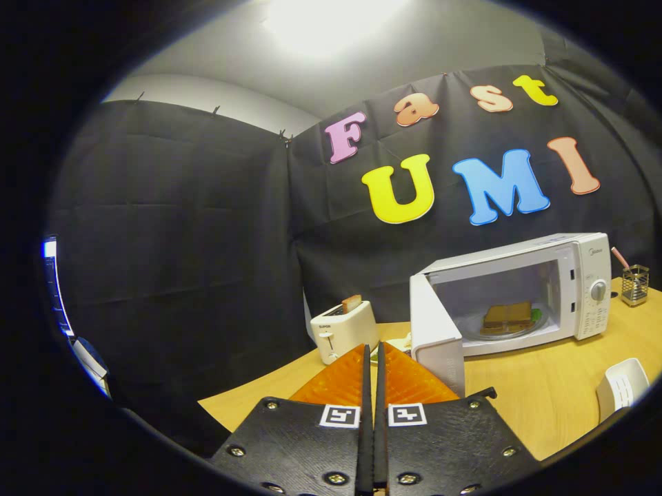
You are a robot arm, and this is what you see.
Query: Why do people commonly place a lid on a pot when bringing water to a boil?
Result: A lid traps heat, which helps the water boil sooner.
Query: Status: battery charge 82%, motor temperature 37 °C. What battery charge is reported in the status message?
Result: The reported battery charge is 82%.
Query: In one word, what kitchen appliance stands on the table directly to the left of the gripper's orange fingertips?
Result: Toaster
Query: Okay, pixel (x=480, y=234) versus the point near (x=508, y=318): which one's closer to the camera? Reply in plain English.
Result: Of the point near (x=508, y=318) and pixel (x=480, y=234), the one nearer the lens is the point near (x=508, y=318).
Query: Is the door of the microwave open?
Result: Yes, it is open.
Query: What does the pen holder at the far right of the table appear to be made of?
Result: It appears to be made of metal.
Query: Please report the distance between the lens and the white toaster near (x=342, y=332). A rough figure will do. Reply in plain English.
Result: The range from the camera to the white toaster near (x=342, y=332) is 21 inches.
